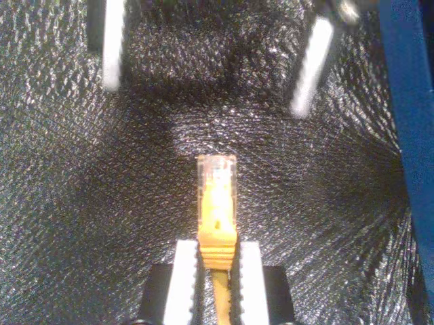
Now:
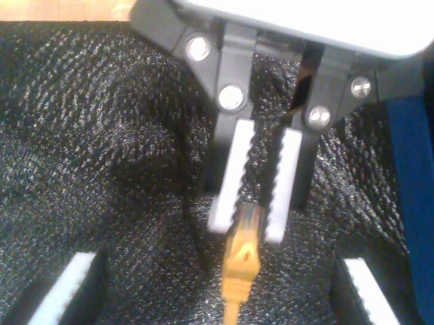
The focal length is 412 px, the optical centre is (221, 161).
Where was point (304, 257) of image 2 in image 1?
[293, 167]
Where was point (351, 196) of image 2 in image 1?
[340, 99]
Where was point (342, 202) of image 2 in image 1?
[330, 107]
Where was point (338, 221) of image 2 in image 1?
[326, 126]
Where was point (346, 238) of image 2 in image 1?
[336, 143]
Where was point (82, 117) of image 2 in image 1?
[38, 38]
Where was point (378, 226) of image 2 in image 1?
[369, 128]
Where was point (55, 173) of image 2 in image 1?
[19, 104]
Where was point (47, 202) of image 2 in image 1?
[17, 136]
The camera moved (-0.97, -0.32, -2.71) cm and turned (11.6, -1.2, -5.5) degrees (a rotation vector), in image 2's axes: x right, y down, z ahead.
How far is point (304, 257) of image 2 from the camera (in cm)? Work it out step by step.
Match in image 1: (293, 167)
Lens distortion: small
With the camera's turn undone = (293, 167) rotated by (-11.6, 1.2, 5.5) degrees = (299, 260)
Shift in x = 299 - 304 = -5 px, too small to triangulate
Depth: about 45.8 cm
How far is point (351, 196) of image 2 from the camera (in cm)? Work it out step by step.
Match in image 1: (340, 99)
Lens distortion: small
With the camera's turn undone = (340, 99) rotated by (-11.6, 1.2, 5.5) degrees = (350, 195)
Shift in x = 350 - 351 = -1 px, too small to triangulate
Depth: about 47.9 cm
